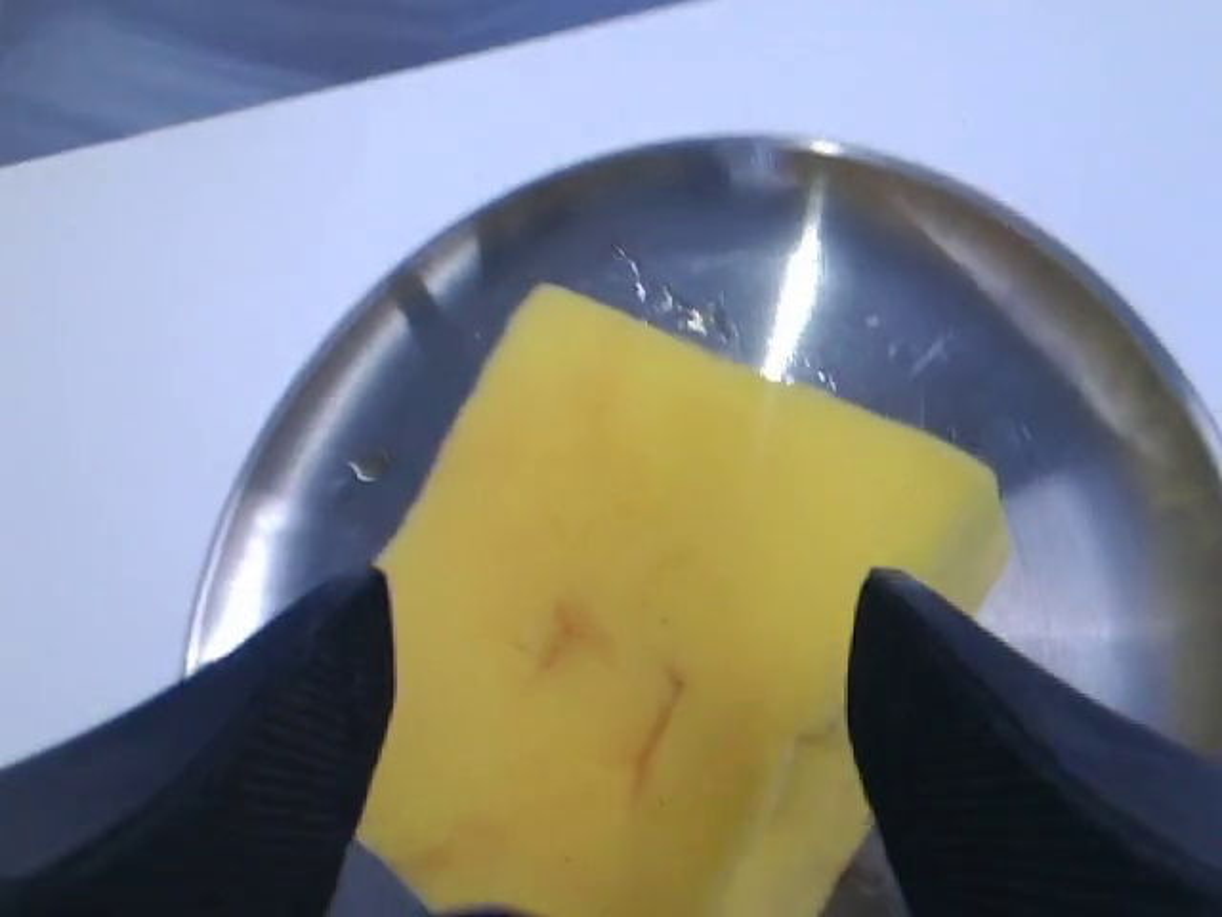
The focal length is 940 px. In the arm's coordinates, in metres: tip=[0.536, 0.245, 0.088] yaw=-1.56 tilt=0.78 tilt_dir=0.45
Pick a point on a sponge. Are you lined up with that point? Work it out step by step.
Sponge: at (669, 554)
Spot straight below the gripper: (712, 701)
Offset right in the picture ≈ -0.008 m
Offset up in the picture ≈ 0.025 m
Picture right, in the arm's axes = (cos(yaw), sin(yaw)) = (cos(-1.56), sin(-1.56)) = (0.011, -1.000)
Picture up, in the arm's axes = (-sin(yaw), cos(yaw)) = (1.000, 0.011)
Move = offset right · picture right + offset up · picture up = -0.008 · (0.011, -1.000) + 0.025 · (1.000, 0.011) = (0.025, 0.008) m
Target = tip + move = (0.536, 0.245) + (0.025, 0.008) = (0.561, 0.253) m
Length of the move = √(0.025² + 0.008²) = 0.026 m
Lined up (within 0.02 m)? 0.026 ≥ 0.02, so no
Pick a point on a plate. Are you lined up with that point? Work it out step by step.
Plate: at (289, 497)
Spot straight below the gripper: (712, 701)
Offset right in the picture ≈ -0.141 m
Offset up in the picture ≈ 0.060 m
Picture right, in the arm's axes = (cos(yaw), sin(yaw)) = (cos(-1.56), sin(-1.56)) = (0.011, -1.000)
Picture up, in the arm's axes = (-sin(yaw), cos(yaw)) = (1.000, 0.011)
Move = offset right · picture right + offset up · picture up = -0.141 · (0.011, -1.000) + 0.060 · (1.000, 0.011) = (0.058, 0.142) m
Target = tip + move = (0.536, 0.245) + (0.058, 0.142) = (0.594, 0.387) m
Length of the move = √(0.058² + 0.142²) = 0.153 m
Lined up (within 0.02 m)? 0.153 ≥ 0.02, so no
